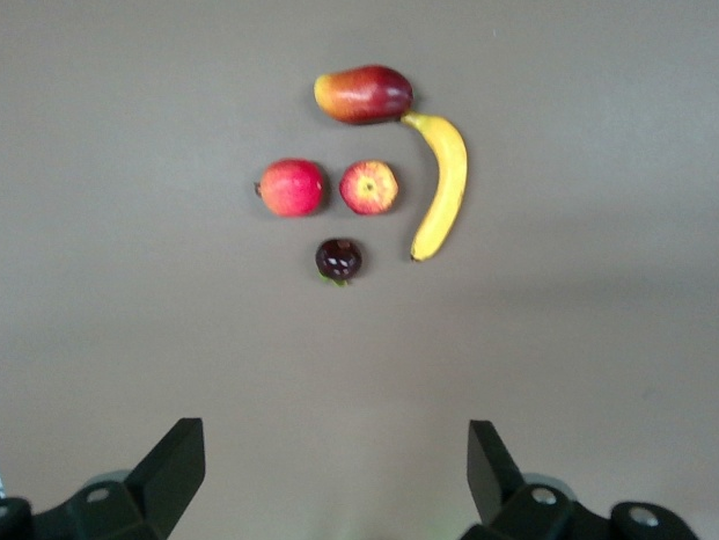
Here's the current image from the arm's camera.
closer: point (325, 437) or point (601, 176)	point (601, 176)
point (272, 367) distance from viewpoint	68 centimetres
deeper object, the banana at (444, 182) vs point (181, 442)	the banana at (444, 182)
